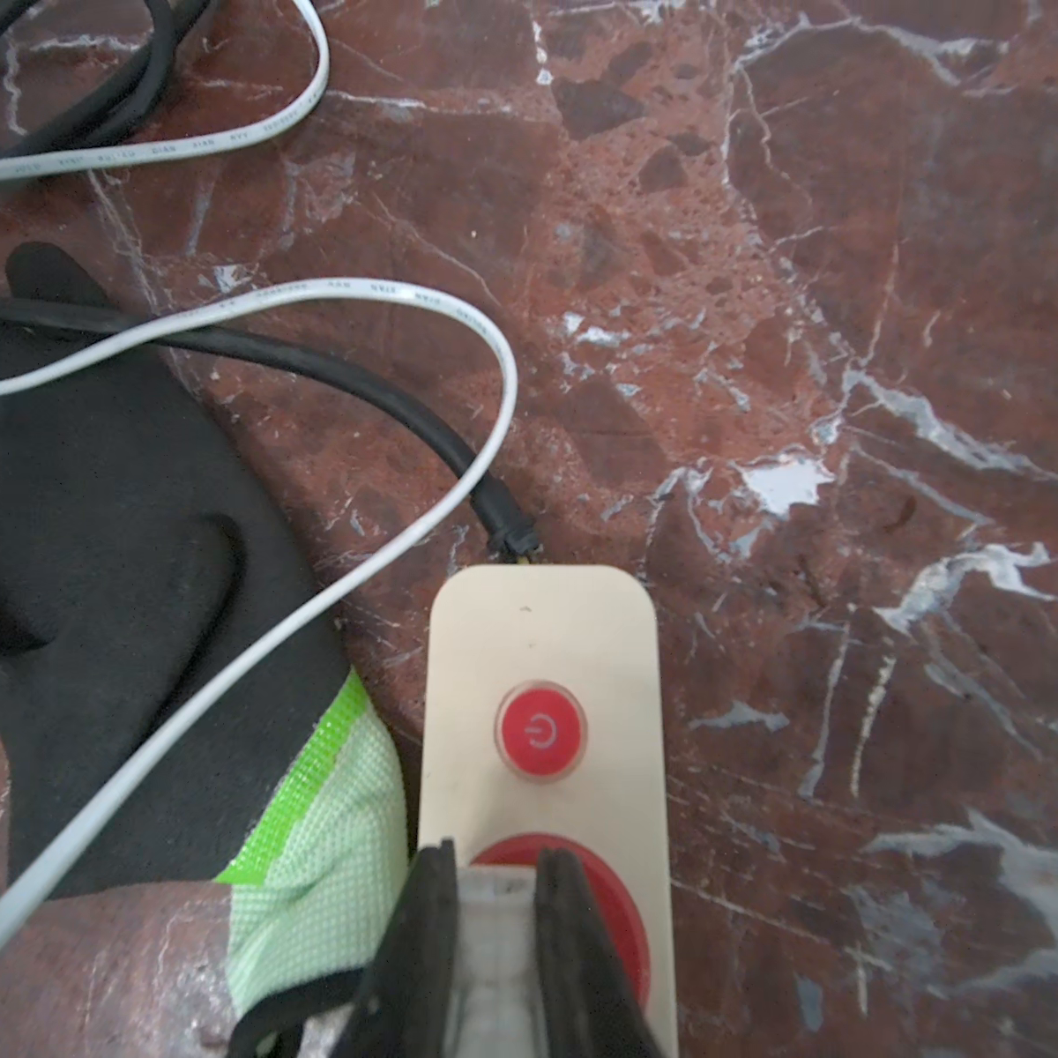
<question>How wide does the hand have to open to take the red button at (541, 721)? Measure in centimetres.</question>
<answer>1.6 centimetres</answer>
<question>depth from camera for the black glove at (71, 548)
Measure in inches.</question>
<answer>6.1 inches</answer>
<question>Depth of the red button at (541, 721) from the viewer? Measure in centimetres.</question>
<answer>11.2 centimetres</answer>
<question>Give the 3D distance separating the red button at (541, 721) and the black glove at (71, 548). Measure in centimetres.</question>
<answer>12.8 centimetres</answer>
